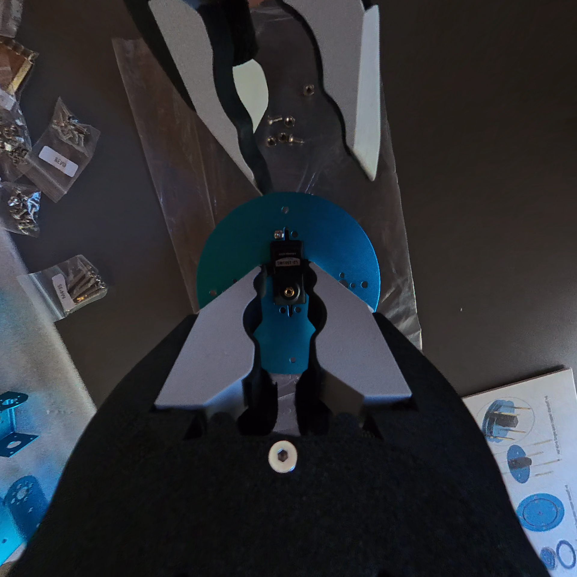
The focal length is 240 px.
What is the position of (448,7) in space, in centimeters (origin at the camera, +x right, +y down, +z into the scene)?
(10.3, -18.0, 15.5)

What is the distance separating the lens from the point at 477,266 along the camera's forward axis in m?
0.18

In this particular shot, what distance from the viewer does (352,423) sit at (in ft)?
0.19

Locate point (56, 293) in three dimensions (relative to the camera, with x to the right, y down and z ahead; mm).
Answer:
(-189, 4, 198)

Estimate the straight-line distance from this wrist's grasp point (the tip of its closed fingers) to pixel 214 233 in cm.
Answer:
5.2

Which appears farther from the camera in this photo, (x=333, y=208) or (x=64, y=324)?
(x=64, y=324)

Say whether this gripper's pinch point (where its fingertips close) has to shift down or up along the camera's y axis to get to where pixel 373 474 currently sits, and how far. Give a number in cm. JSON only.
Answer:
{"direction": "down", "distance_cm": 5.1}

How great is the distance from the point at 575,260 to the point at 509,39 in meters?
0.16

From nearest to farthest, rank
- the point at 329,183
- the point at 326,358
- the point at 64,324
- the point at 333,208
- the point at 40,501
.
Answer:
the point at 326,358 → the point at 333,208 → the point at 329,183 → the point at 64,324 → the point at 40,501

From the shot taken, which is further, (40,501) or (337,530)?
(40,501)

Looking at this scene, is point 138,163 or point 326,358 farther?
point 138,163

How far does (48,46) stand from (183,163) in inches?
4.63

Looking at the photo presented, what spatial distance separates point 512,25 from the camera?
155 millimetres

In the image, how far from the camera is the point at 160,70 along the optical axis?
0.552 ft

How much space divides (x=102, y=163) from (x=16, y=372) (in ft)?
0.65

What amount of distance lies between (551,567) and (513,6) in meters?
0.45

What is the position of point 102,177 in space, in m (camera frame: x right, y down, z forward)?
(-0.140, -0.084, 0.183)

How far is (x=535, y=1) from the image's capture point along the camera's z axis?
153 mm

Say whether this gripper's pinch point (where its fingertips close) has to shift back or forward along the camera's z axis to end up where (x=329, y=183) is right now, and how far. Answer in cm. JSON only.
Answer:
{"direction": "forward", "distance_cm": 2.4}

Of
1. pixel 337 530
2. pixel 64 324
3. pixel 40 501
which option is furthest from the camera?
pixel 40 501

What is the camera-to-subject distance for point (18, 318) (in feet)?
0.67

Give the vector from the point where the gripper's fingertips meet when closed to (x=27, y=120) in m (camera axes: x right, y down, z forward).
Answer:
(-0.192, -0.109, 0.025)

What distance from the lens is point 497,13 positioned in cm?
15.4

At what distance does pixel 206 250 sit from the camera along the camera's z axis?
0.516ft

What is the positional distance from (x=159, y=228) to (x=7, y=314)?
0.502 feet

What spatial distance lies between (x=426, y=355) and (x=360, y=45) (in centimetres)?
19.9

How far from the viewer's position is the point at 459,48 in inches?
6.25
